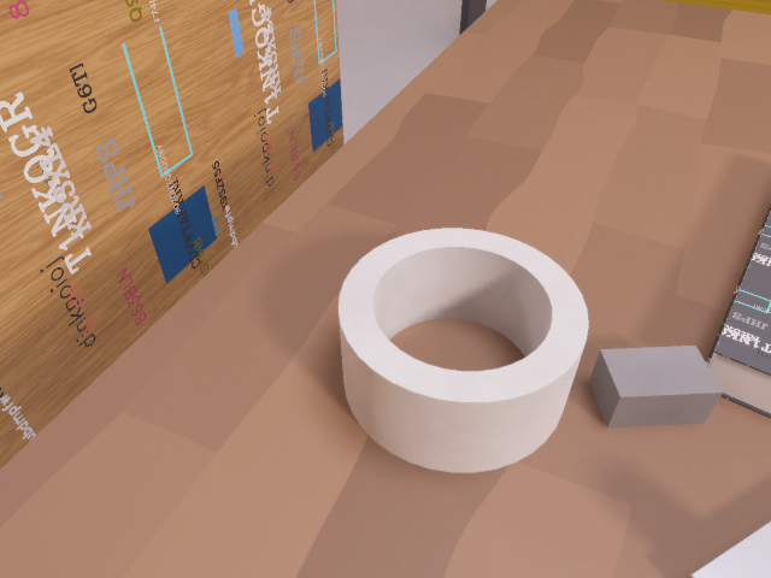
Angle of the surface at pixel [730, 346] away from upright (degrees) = 90
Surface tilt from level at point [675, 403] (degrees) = 90
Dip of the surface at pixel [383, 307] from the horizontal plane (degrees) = 90
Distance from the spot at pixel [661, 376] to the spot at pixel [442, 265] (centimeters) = 10.9
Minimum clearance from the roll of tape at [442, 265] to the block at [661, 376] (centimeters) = 1.2
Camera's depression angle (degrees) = 43
